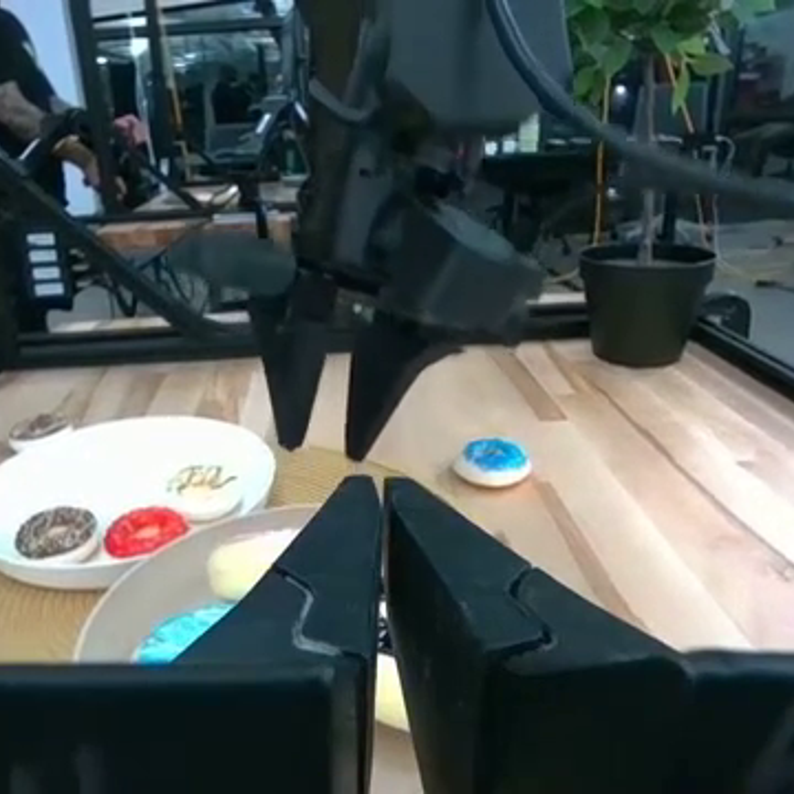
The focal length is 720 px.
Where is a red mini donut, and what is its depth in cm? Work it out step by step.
Pixel: (146, 528)
Edges: (104, 540), (186, 520)
Span in pixels = √((186 - 104)² + (540 - 520)²) = 84 px
Physical span ≈ 4.6 cm
Distance from the camera = focal length × physical span / span in pixels = 720 × 4.6 / 84 = 39.4 cm
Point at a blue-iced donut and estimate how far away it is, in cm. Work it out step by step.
Pixel: (495, 466)
Edges: (455, 463), (530, 463)
Span in pixels = 530 - 455 = 75 px
Physical span ≈ 4.9 cm
Distance from the camera = focal length × physical span / span in pixels = 720 × 4.9 / 75 = 47.0 cm
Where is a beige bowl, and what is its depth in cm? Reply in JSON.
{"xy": [162, 587], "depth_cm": 35.1}
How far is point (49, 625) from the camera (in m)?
0.358
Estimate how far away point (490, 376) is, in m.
0.670
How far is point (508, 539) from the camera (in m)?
0.417
